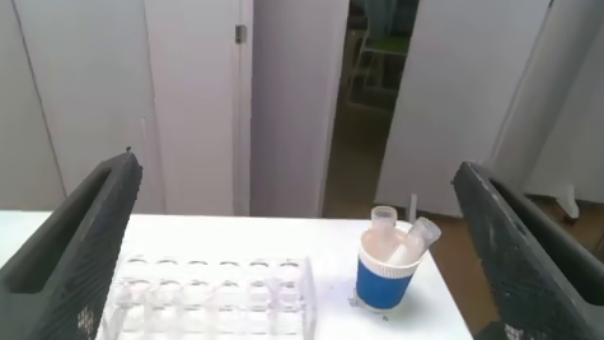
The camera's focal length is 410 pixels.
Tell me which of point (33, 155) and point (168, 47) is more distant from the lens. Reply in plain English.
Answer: Point (33, 155) sits farther back.
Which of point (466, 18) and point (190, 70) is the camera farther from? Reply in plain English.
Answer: Point (466, 18) sits farther back.
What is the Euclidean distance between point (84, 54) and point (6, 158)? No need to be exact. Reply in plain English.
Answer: The distance is about 0.5 m.
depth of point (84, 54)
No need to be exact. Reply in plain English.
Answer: Estimated at 1.3 m.
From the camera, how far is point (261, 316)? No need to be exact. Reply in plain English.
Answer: Roughly 0.5 m.
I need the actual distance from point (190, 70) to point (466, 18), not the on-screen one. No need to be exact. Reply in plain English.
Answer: 0.9 m or so.
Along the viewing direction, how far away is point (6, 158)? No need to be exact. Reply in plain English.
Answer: The depth is 1.3 m.
